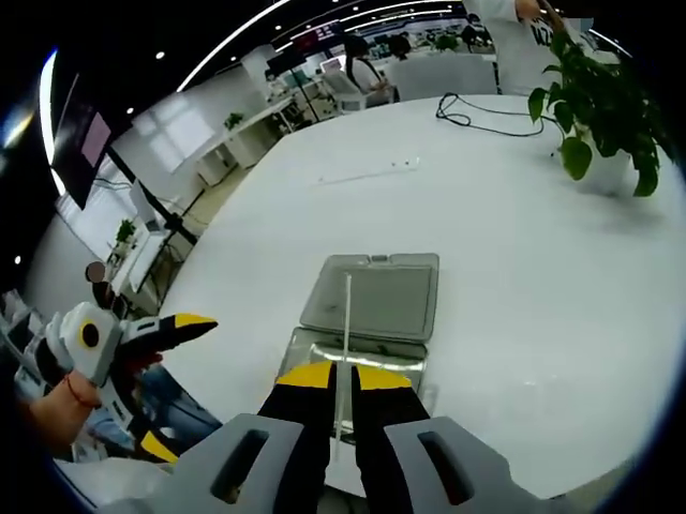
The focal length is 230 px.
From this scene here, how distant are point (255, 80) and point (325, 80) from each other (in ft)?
15.060

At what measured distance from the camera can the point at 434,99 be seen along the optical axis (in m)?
0.707

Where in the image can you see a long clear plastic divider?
(346, 321)

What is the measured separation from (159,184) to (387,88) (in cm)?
457.4

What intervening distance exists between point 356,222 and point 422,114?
1.815 feet

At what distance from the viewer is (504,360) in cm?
18.6

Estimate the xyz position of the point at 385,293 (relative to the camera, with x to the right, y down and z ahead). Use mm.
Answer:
(52, 39, 277)

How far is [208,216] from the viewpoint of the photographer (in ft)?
10.005

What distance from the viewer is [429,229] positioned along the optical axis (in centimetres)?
33.6

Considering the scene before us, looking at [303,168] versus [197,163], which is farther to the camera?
[197,163]

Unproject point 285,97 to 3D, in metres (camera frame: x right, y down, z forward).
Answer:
(-1.015, -2.884, 3.116)

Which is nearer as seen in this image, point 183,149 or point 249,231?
point 249,231

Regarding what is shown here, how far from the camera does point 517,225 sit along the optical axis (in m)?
0.270

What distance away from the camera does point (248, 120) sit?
3350 mm

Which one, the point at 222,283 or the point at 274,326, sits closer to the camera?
the point at 274,326

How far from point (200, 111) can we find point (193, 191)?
6.701ft

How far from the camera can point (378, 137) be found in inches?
24.05

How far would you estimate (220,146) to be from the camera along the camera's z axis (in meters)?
3.753
